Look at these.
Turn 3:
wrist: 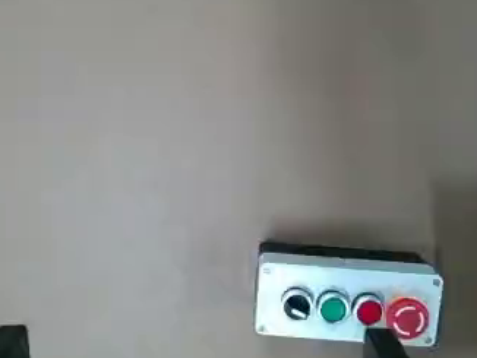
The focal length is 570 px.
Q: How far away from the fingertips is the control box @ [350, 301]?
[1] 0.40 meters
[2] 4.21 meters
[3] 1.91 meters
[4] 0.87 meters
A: 1
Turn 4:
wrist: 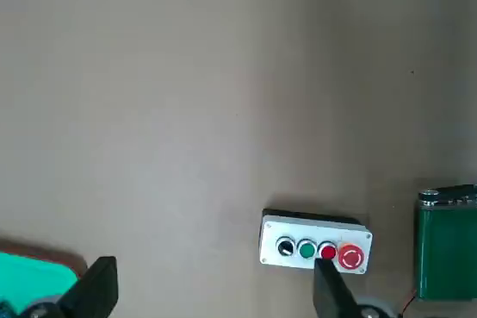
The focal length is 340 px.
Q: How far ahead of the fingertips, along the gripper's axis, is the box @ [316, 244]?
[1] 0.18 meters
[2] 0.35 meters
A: 2
